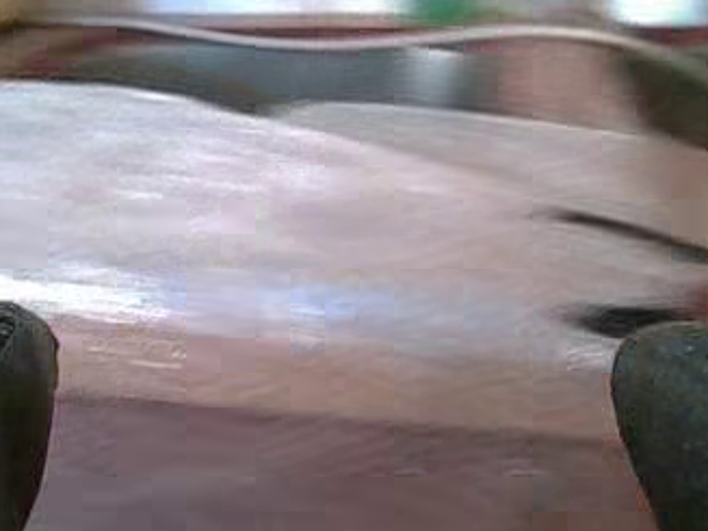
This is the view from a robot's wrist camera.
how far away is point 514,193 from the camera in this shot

It's roughly 14.3 inches from the lens.

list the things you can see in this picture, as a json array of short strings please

["pale shiny surface", "left gripper finger", "right gripper finger", "dark thin shapes on the right", "pale cable-like line", "blurry green patch"]

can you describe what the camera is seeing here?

it's a very blurry close-up of a pale, shiny, pinkish-white surface that fills most of the view, with dark gripper fingers at the lower left and right edges. a couple of dark, thin shapes show on the right, and a pale cable-like line runs across the top. the background behind it is too smeared to make out.

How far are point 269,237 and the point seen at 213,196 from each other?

I get 1.7 inches.

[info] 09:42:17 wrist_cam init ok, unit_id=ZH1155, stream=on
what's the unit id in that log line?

ZH1155

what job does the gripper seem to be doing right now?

can't tell, it's too blurry

